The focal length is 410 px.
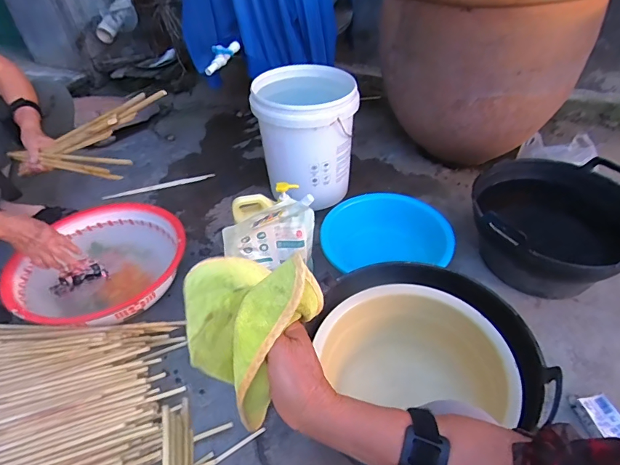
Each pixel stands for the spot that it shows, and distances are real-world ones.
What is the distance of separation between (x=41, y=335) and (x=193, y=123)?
97.8 centimetres

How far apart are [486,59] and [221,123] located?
103.1cm

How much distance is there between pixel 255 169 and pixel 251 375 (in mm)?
1114

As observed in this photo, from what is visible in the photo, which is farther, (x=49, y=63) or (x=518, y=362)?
(x=49, y=63)

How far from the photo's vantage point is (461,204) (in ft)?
3.950

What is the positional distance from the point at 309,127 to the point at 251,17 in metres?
0.472

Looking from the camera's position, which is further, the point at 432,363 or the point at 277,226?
the point at 277,226

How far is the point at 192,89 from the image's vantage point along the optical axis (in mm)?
1750

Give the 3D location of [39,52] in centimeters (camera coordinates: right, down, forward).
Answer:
(-112.2, -75.1, 178.3)

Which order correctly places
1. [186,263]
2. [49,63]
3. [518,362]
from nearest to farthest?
[518,362], [186,263], [49,63]

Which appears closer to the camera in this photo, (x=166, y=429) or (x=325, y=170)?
(x=166, y=429)

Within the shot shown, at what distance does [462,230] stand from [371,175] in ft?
1.222

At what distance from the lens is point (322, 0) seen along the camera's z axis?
1.259m

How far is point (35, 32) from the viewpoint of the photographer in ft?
5.702

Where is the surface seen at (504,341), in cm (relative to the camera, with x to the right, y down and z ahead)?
(34.7, 19.4, 69.9)

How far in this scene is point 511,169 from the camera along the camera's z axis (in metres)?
1.060

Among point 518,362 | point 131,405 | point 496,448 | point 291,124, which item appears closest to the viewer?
point 496,448

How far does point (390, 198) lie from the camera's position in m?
1.091

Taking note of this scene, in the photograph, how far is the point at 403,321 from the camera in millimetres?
828

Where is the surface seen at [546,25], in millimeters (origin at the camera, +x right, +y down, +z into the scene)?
(524, -460, 866)

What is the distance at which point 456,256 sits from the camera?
1104 millimetres

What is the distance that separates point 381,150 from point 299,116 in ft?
1.564

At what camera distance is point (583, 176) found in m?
0.976
